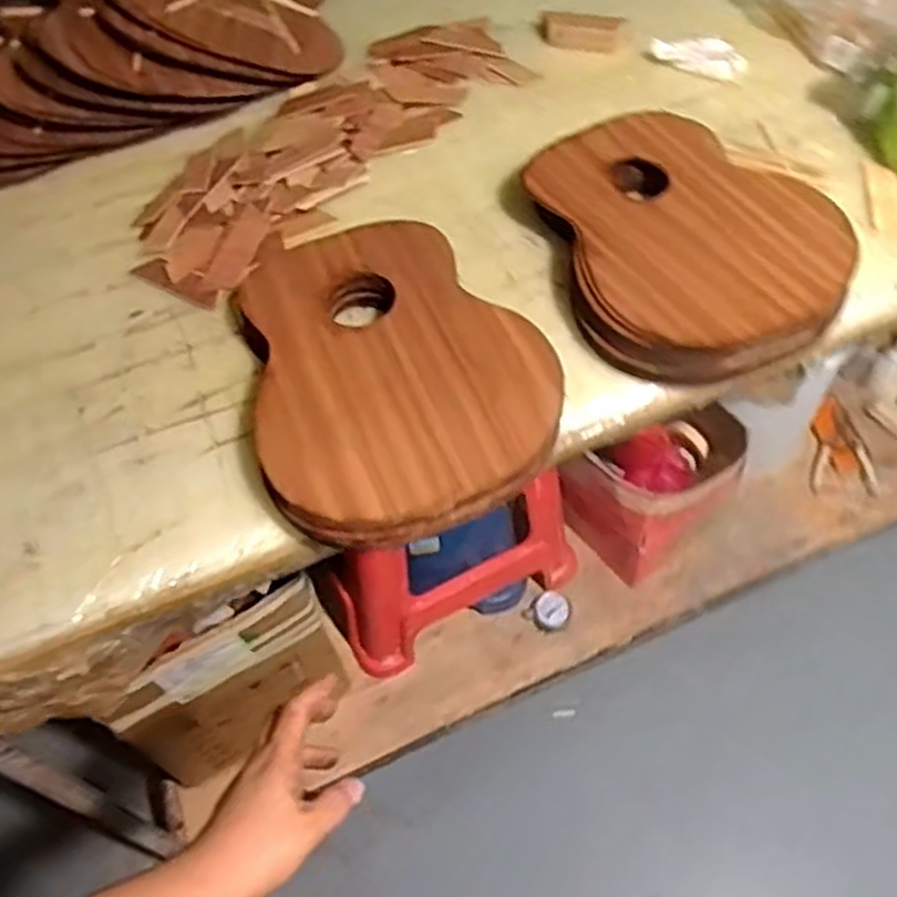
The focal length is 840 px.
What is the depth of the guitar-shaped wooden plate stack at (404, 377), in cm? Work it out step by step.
Edge pixels: (252, 386), (564, 386)
True size ≈ 26.5 cm
Size in pixels = 564 − 252 = 312 px
Depth = focal length × true size / size in pixels = 840 × 26.5 / 312 = 71.3 cm
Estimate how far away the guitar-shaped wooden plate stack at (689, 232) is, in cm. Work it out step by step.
Edge pixels: (545, 221), (850, 221)
True size ≈ 28.6 cm
Size in pixels = 850 − 545 = 305 px
Depth = focal length × true size / size in pixels = 840 × 28.6 / 305 = 78.8 cm
